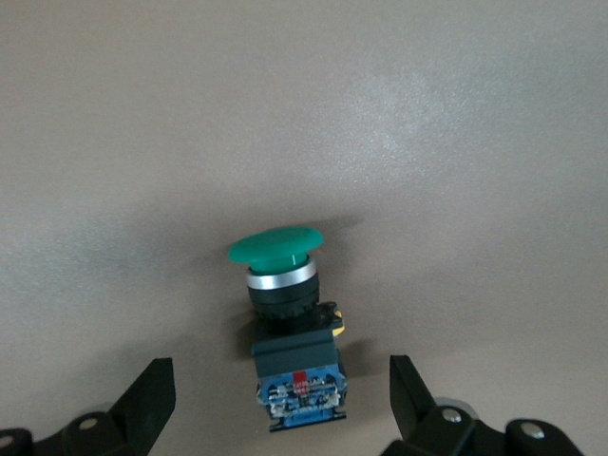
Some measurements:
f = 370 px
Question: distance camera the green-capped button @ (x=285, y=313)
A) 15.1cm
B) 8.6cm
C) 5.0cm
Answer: A

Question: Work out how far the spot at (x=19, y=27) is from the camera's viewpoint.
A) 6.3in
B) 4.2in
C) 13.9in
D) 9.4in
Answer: A

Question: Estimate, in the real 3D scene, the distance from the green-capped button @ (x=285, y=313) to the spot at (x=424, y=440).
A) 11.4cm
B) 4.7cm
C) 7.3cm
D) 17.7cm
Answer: C

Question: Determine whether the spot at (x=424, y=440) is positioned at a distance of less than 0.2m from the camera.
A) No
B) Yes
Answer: B

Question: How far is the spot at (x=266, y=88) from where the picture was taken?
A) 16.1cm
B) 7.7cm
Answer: A

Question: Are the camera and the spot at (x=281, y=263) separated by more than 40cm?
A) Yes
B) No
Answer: B

